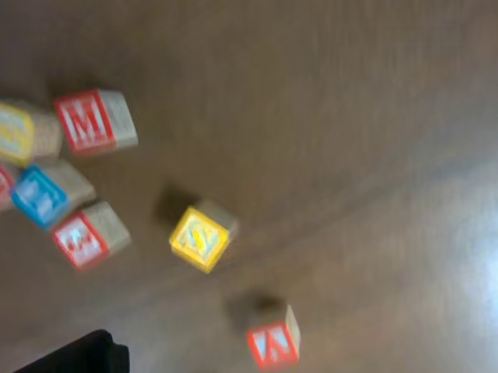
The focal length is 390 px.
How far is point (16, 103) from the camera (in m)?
0.25
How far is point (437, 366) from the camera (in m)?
0.31
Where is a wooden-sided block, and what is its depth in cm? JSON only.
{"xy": [51, 190], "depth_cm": 24.9}
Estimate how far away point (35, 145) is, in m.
0.25
